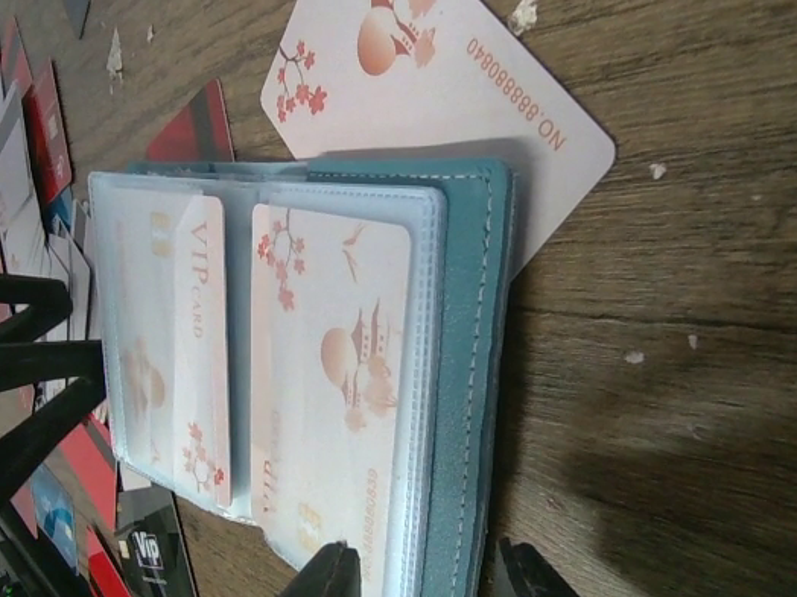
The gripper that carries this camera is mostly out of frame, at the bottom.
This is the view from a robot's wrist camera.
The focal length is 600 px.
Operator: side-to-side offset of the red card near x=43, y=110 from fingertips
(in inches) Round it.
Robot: 7 inches left or so.
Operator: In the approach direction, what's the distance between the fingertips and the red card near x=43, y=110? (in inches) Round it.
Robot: The red card near x=43, y=110: 9 inches.
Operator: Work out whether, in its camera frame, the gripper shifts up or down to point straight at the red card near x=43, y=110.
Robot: Looks like up.
